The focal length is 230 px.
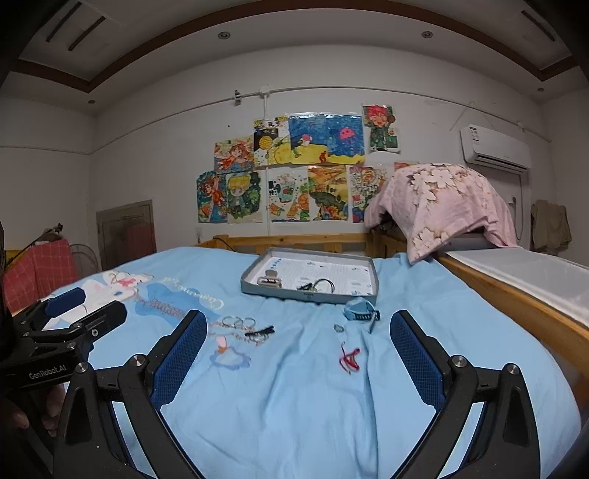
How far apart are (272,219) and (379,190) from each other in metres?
0.740

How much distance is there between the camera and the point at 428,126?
1.268m

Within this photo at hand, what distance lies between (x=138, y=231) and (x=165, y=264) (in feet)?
4.711

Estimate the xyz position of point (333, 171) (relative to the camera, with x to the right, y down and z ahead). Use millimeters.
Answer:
(244, -509, 1413)

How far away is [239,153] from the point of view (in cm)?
145.8

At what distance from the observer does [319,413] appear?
0.203 m

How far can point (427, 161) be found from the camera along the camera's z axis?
1.319 metres

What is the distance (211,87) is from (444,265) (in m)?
1.919

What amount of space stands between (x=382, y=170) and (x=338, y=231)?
1.680 feet

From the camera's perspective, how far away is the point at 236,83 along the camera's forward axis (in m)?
1.357

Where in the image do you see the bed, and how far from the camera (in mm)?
[294,405], 217 mm

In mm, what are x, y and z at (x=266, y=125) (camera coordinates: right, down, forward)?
(-205, -862, 1402)

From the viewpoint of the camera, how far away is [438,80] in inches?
45.91

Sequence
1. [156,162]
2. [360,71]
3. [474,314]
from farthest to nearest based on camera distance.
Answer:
[156,162] > [360,71] > [474,314]

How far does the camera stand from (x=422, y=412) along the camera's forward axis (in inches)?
6.98

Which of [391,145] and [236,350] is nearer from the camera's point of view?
[236,350]

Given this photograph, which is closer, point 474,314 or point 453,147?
point 474,314

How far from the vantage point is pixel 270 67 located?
4.292 feet
